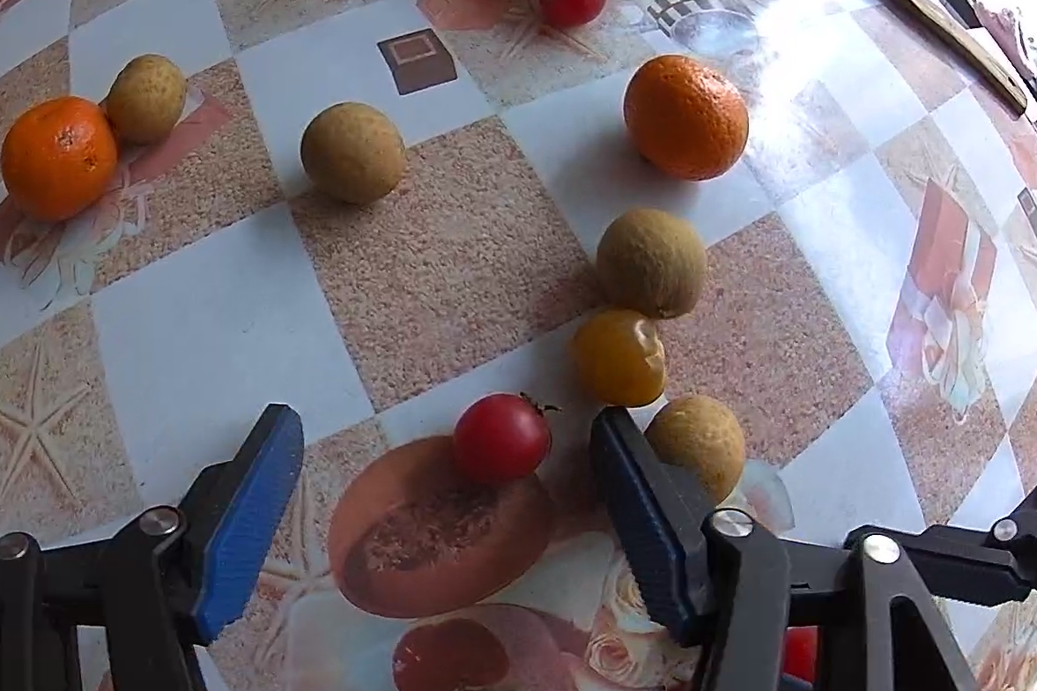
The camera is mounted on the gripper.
Hey, how wide's the red cherry tomato near (501, 436)?
(a) 2 cm
(b) 1 cm
a
What's the depth of the yellow tomato near (618, 357) in this frame?
(a) 6 cm
(b) 21 cm
(c) 40 cm
(d) 11 cm
d
Estimate how far from the lens the red cherry tomato near (501, 436) is.
(a) 22 cm
(b) 11 cm
b
Checking: how far is the red cherry tomato near (501, 436) from the yellow tomato near (618, 357)?
(a) 6 cm
(b) 3 cm
b
